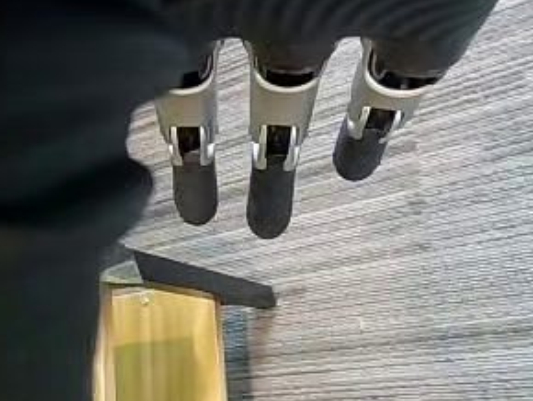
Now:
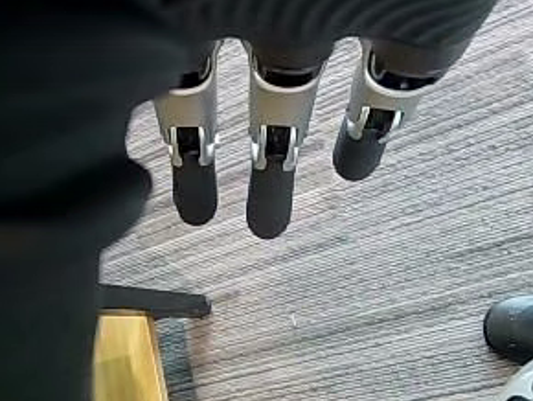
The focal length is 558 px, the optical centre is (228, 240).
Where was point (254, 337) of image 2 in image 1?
[318, 335]
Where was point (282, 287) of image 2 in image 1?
[352, 289]
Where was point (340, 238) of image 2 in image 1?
[421, 245]
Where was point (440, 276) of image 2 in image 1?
[526, 297]
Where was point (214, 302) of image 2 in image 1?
[279, 295]
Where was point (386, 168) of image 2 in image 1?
[480, 178]
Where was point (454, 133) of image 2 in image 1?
out of view
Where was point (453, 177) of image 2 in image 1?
out of view
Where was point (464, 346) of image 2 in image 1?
out of view
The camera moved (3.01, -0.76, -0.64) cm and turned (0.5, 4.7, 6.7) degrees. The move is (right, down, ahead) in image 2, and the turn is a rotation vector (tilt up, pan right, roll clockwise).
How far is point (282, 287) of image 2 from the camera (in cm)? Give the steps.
In image 1: (352, 289)
Lens distortion: small
With the camera's turn undone = (352, 289) rotated by (-0.5, -4.7, -6.7) degrees = (310, 281)
Shift in x = 310 - 282 = 28 px
Pixels from centre = 310 - 228 = 82 px
Depth = (focal length · move right - pixels from centre · move ahead) / shift = (558 · 3.01 - 82 · (-0.64)) / 28 = (1679.58 - (-52.48)) / 28 = 1732.06 / 28 = 61.9 cm
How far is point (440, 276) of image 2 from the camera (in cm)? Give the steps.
In image 1: (526, 297)
Lens distortion: small
With the camera's turn undone = (526, 297) rotated by (-0.5, -4.7, -6.7) degrees = (474, 268)
Shift in x = 474 - 440 = 34 px
Pixels from centre = 474 - 228 = 246 px
Depth = (focal length · move right - pixels from centre · move ahead) / shift = (558 · 3.01 - 246 · (-0.64)) / 34 = (1679.58 - (-157.44)) / 34 = 1837.02 / 34 = 54.0 cm
